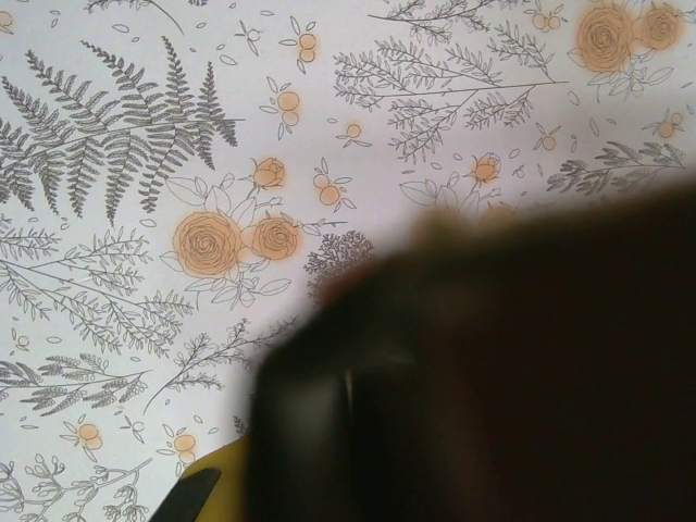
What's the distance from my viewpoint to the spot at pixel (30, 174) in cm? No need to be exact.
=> 24
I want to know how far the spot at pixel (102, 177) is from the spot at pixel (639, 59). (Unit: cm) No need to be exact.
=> 35
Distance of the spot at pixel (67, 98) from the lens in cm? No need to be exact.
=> 24
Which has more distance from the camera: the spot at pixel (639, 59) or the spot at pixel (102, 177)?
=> spot at pixel (639, 59)
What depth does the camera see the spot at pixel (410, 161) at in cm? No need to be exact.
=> 27
